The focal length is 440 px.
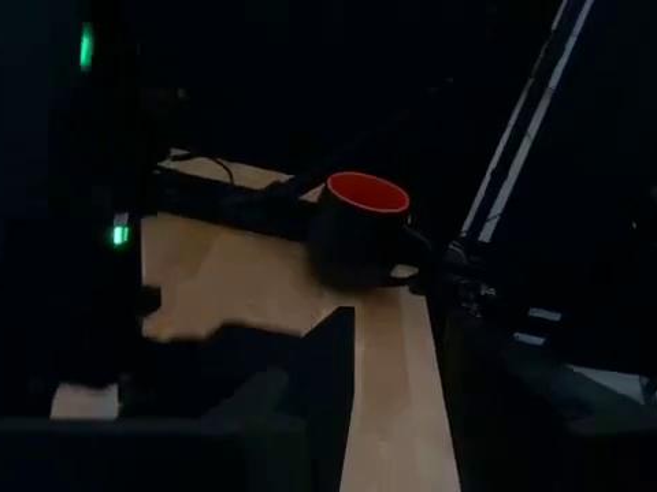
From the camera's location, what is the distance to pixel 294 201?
56.5cm

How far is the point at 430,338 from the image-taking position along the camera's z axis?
450 millimetres

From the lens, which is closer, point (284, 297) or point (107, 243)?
point (107, 243)

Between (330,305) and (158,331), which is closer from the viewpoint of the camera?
(158,331)

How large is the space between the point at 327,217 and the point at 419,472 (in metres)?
0.243

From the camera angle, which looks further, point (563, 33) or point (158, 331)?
point (563, 33)

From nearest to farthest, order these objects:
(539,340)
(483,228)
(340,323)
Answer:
1. (340,323)
2. (539,340)
3. (483,228)

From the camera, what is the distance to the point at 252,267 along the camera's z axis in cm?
49.1

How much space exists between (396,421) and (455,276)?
0.823 ft

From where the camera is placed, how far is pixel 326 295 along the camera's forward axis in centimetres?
47.5

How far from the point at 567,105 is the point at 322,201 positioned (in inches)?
34.77

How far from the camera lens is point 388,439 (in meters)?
0.339

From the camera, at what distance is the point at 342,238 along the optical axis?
0.446m

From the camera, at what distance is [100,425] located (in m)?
0.036

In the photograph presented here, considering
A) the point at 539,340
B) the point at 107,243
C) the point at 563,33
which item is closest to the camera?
the point at 107,243

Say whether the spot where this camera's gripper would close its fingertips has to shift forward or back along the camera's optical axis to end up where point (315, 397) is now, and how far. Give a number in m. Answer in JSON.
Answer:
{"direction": "back", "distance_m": 0.044}

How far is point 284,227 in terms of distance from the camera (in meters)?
0.551

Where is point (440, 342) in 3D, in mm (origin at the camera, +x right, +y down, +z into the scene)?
(115, 99, 448)

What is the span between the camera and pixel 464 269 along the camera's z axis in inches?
22.04

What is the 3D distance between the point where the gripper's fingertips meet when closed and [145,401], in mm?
107

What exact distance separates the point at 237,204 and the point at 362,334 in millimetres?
229

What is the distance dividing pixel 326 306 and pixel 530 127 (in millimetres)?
879

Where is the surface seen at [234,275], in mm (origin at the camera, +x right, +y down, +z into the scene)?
(-98, 31, 473)

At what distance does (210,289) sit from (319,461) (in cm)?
40.0

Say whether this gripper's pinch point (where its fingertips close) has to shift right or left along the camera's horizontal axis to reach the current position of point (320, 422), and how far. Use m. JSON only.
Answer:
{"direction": "left", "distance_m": 0.019}

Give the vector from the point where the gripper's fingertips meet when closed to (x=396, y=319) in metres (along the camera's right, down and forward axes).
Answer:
(0.055, 0.057, 0.356)

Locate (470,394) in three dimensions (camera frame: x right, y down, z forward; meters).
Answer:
(0.029, 0.030, 0.087)
